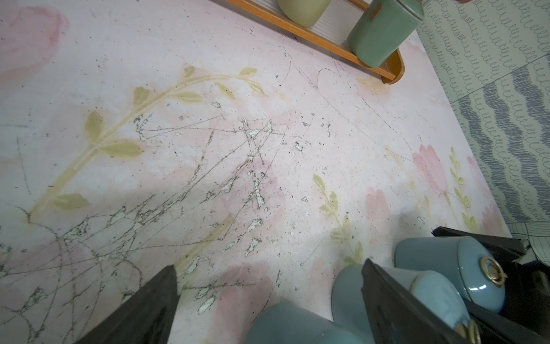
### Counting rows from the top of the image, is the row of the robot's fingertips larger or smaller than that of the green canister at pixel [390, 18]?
larger

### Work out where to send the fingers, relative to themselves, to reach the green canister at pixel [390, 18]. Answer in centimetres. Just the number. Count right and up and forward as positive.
[17.7, 14.3, 28.4]

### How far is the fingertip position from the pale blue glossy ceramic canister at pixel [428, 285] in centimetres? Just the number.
14.3

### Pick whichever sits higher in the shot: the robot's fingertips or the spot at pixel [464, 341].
the robot's fingertips

